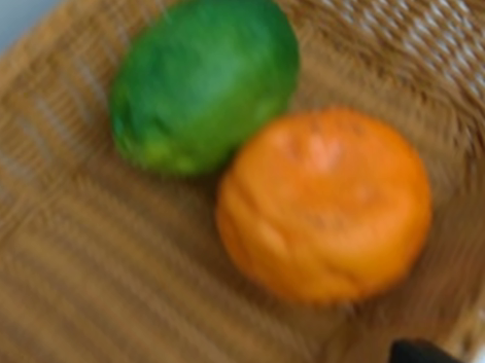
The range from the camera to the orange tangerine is 0.202 m.
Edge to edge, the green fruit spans 0.055 m.
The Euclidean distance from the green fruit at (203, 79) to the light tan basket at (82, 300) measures 0.099 m.
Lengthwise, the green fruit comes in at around 0.079 m.
